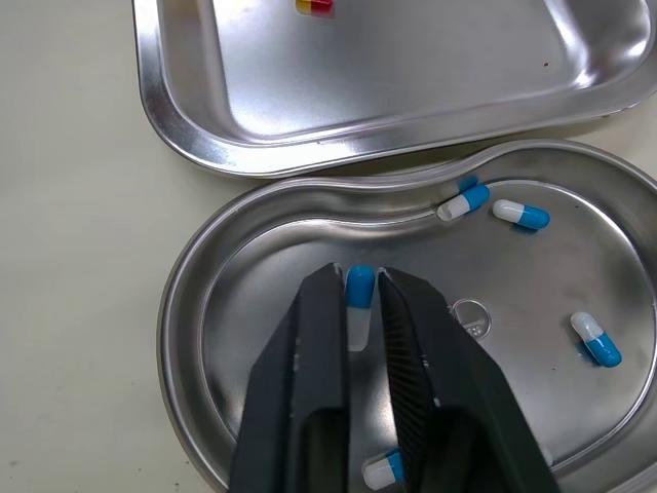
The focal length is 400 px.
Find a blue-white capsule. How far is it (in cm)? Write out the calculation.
Pixel: (528, 216)
Opposite edges: (493, 207), (548, 222)
Size in the image = √((548 - 493)² + (222 - 207)²) = 57 px
True size ≈ 2.1 cm
Distance from the camera = focal length · true size / size in the image = 400 · 2.1 / 57 = 14.7 cm
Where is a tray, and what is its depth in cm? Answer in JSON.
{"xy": [238, 274], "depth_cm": 14.4}
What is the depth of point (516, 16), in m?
0.194
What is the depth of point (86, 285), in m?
0.155
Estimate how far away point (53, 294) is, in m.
0.154
